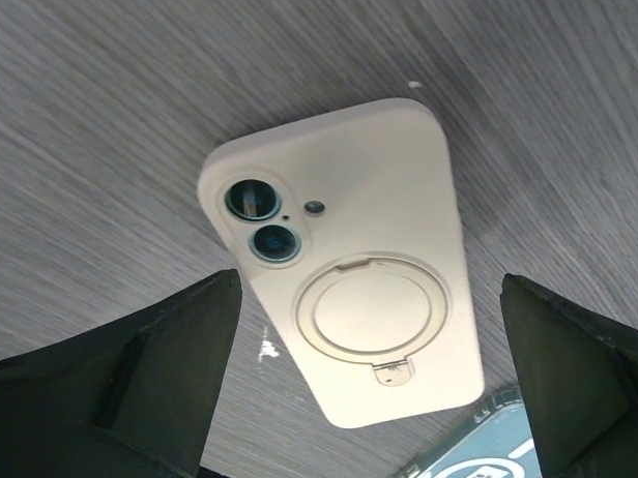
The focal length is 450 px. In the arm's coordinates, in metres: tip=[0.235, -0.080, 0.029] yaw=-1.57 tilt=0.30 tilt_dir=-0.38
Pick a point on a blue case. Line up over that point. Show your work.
Blue case: pixel (488, 449)
Spot straight below the gripper: (365, 271)
Gap right in the image ~ 0.065 m
Gap up in the image ~ -0.133 m
Image right, in the arm's axes = (cos(yaw), sin(yaw)) = (cos(-1.57), sin(-1.57)) = (0.001, -1.000)
Image up, in the arm's axes = (-sin(yaw), cos(yaw)) = (1.000, 0.001)
Move = gap right * image right + gap up * image up = 0.065 * (0.001, -1.000) + (-0.133) * (1.000, 0.001) = (-0.133, -0.065) m
Goal = tip + move = (0.235, -0.080) + (-0.133, -0.065) = (0.102, -0.145) m
Length of the move = sqrt((-0.133)**2 + (-0.065)**2) = 0.148 m
Lined up before moving (within 0.02 m)? 0.148 >= 0.02, so no
